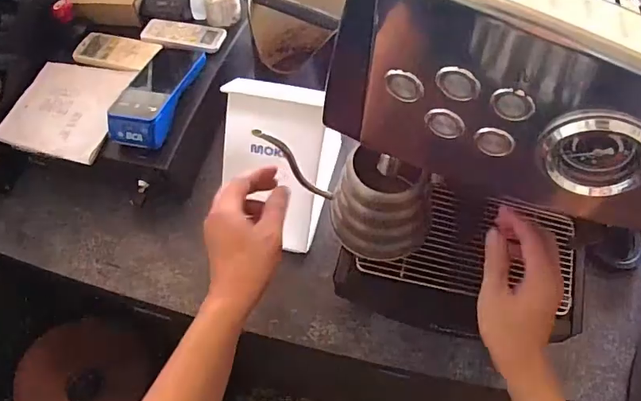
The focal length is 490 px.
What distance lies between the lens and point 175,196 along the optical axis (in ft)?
2.417

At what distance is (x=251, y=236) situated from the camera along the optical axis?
44.1 centimetres

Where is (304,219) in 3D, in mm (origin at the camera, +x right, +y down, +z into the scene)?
(-20, 23, 615)

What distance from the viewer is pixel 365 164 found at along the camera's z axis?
45.6cm

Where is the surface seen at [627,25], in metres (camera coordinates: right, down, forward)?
(0.136, -0.085, 0.182)

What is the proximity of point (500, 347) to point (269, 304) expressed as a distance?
0.340 metres

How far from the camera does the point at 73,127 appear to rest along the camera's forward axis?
63.3 centimetres

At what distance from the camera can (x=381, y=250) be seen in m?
0.518

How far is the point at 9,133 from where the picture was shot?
25.22 inches

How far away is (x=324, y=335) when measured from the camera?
0.611m

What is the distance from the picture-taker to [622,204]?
35.1 cm

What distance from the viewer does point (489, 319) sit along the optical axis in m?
0.383

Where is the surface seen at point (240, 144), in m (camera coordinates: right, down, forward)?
(-0.097, -0.069, 0.588)
